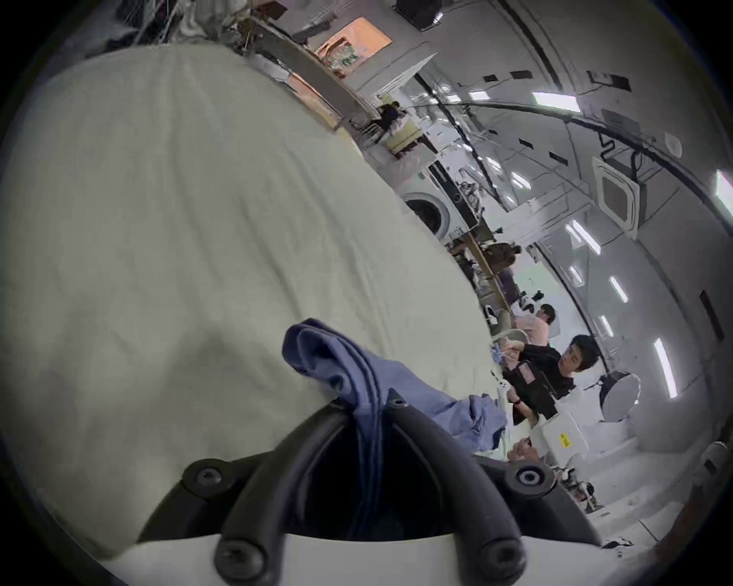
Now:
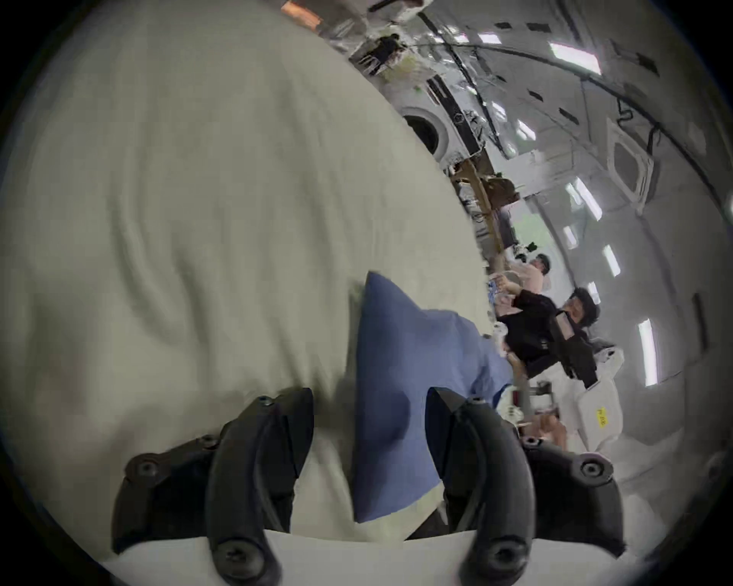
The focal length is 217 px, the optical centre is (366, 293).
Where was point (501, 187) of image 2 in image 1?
[499, 252]
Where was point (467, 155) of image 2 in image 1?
[467, 229]
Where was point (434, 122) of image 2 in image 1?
[436, 204]
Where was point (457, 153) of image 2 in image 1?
[457, 229]
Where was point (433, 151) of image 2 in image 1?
[436, 231]
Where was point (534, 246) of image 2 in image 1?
[540, 294]
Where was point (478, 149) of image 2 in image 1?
[476, 221]
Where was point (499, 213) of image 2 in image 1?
[501, 274]
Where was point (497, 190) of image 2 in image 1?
[496, 256]
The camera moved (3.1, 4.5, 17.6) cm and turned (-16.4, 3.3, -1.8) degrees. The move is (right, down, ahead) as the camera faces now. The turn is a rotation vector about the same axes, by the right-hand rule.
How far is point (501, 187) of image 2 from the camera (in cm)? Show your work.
In image 1: (499, 252)
Lens distortion: too large to triangulate
Estimated depth ≈ 133.6 cm
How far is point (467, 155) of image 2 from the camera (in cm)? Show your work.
In image 1: (467, 229)
Lens distortion: too large to triangulate
Estimated depth ≈ 111.8 cm
